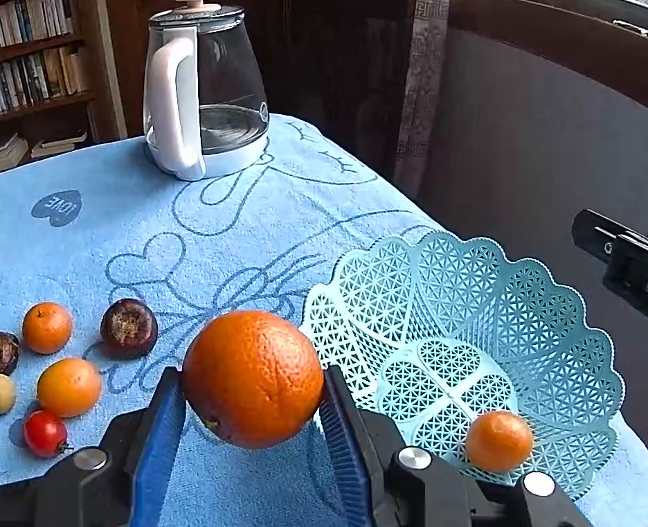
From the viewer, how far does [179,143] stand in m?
0.39

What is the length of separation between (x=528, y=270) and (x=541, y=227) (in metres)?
0.65

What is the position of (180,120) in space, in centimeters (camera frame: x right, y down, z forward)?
(-13.5, -13.9, 37.8)

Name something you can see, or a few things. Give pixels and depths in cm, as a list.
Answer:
- light-blue scalloped lattice plastic basket (534, 297): 29.6 cm
- large round orange (253, 378): 9.7 cm

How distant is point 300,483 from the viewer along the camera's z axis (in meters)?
0.22

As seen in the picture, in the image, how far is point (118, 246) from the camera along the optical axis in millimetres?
359

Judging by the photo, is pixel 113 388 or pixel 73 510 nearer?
pixel 73 510

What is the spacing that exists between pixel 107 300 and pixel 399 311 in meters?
0.23

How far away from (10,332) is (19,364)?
1.41 inches

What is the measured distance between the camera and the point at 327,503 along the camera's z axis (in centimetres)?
21.0

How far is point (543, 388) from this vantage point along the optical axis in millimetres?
264

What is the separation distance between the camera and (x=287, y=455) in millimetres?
231

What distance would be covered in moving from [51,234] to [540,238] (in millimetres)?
905

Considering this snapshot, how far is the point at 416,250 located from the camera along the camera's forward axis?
315 millimetres

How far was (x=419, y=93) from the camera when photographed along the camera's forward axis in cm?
107.2

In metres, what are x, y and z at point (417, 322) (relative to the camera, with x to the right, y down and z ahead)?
(0.071, 0.043, 0.313)

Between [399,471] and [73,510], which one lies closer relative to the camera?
[73,510]

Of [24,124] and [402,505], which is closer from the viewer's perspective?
[402,505]
